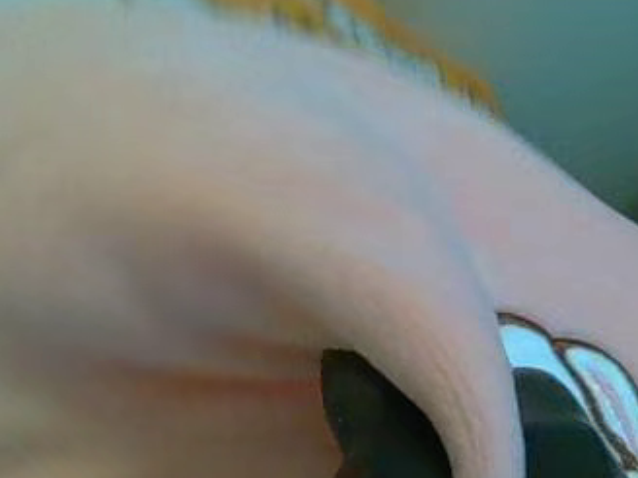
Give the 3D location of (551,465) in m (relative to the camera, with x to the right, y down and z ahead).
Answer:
(0.019, 0.019, 0.064)

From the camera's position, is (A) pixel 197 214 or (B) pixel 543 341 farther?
(B) pixel 543 341

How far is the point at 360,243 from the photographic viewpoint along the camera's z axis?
82mm

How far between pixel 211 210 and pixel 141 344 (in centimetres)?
2.2

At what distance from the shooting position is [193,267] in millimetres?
93

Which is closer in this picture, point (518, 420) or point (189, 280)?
point (518, 420)

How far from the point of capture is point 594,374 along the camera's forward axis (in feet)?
0.42

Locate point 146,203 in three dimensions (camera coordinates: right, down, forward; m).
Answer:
(-0.021, -0.004, 0.099)

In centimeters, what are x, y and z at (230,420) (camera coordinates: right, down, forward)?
(-1.1, 2.2, 9.7)

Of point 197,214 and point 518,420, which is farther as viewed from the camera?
point 197,214

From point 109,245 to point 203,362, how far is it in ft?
0.06

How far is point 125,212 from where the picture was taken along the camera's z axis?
0.332ft

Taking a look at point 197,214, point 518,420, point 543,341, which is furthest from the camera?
point 543,341

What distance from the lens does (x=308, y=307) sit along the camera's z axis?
79mm

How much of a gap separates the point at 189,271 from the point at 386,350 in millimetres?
31

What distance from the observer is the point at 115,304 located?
102 millimetres

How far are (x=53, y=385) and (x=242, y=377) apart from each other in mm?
37

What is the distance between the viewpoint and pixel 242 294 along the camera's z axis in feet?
0.29

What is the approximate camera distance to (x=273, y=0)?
871 millimetres

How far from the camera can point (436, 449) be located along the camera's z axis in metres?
0.07

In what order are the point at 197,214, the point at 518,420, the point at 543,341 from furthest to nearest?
the point at 543,341 > the point at 197,214 > the point at 518,420
